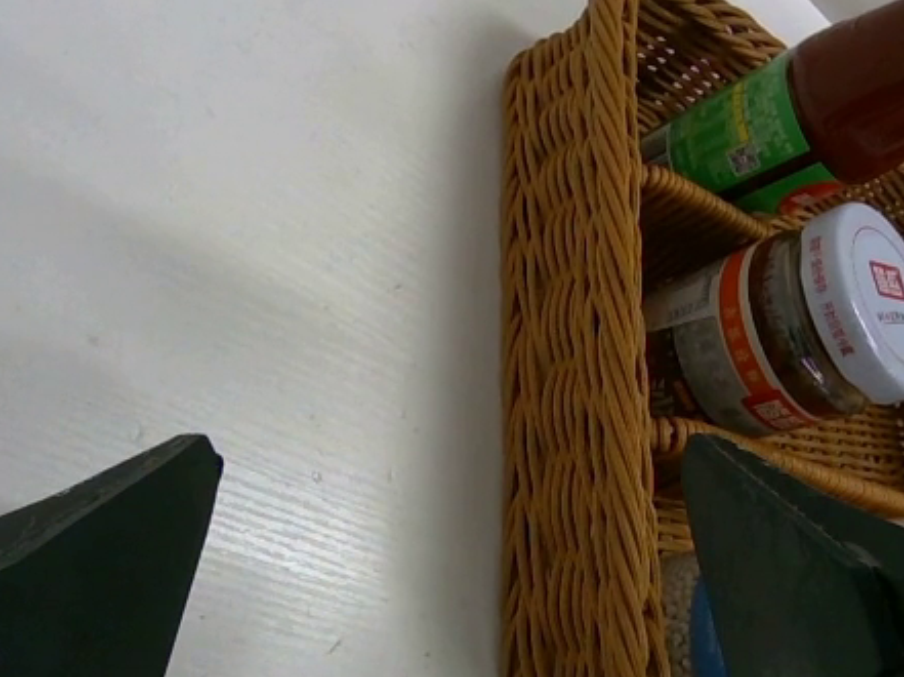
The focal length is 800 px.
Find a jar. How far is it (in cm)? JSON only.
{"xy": [810, 327], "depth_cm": 22.7}
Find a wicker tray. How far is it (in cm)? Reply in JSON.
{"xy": [601, 224], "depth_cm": 23.9}
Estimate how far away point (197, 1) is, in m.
0.243
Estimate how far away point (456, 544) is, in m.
0.242
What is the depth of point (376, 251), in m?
0.257
